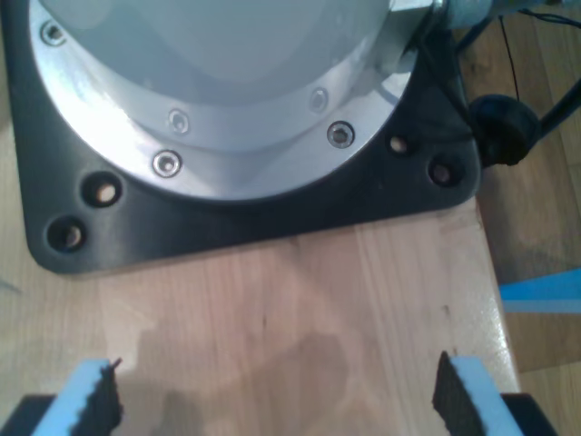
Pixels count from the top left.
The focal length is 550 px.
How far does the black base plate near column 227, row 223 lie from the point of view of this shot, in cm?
Close to 18.1 cm.
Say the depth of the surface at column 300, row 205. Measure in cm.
Roughly 18.3 cm.
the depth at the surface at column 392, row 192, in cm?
Approximately 18.5 cm.
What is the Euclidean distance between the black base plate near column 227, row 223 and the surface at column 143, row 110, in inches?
They're about 1.8 in apart.
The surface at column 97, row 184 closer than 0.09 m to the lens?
No
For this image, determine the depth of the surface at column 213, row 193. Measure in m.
Approximately 0.169 m.
